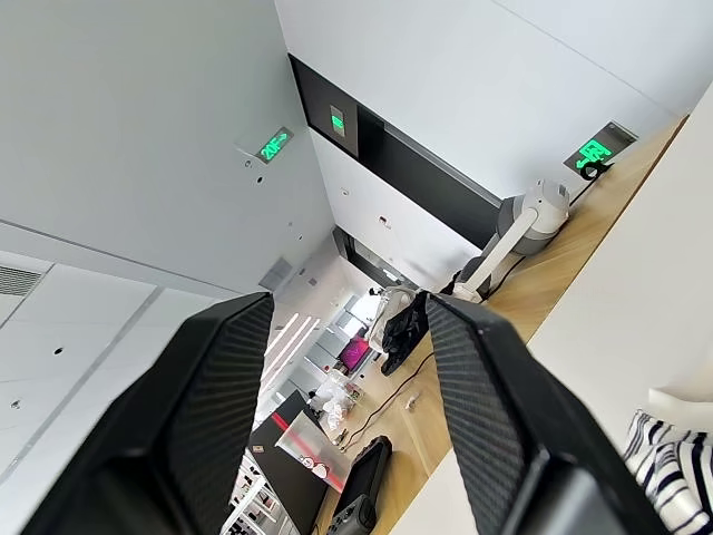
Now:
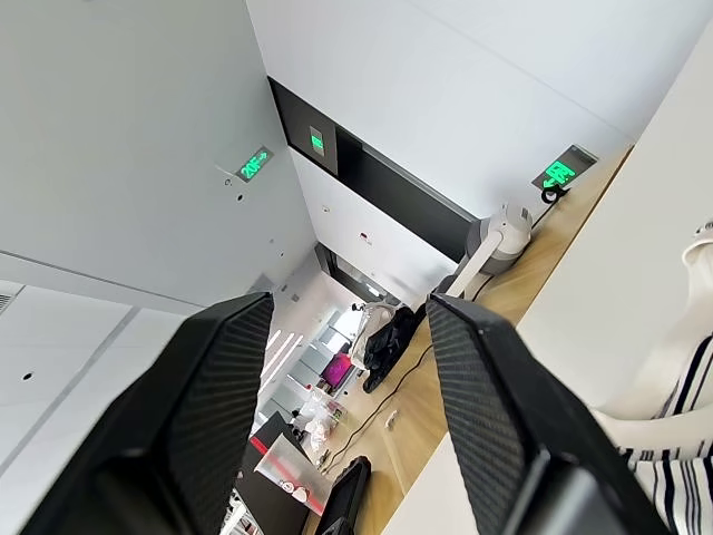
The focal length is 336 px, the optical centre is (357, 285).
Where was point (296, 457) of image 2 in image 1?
[316, 434]
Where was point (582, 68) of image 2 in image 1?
[623, 38]
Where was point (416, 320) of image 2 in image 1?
hidden
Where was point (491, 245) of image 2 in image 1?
[525, 224]
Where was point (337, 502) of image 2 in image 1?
[357, 479]
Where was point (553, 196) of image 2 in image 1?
[593, 172]
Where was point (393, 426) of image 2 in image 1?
[415, 407]
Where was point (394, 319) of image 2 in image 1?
[414, 303]
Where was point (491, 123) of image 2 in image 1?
[522, 98]
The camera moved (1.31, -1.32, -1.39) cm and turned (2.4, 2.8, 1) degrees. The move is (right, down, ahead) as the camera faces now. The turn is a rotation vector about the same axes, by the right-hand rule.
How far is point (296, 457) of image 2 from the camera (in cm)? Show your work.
Match in image 1: (316, 434)
Lens distortion: small
Without the rotation = (316, 434) rotated by (-2.4, -2.8, -1) degrees = (301, 453)
Parallax in x = 301 − 296 = 5 px, too small to triangulate
Estimated depth ≈ 71.9 cm
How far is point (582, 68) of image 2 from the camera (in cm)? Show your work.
Match in image 1: (623, 38)
Lens distortion: small
Without the rotation = (623, 38) rotated by (-2.4, -2.8, -1) degrees = (586, 63)
Parallax in y = 63 − 68 = -5 px, too small to triangulate
Estimated depth ≈ 103.7 cm
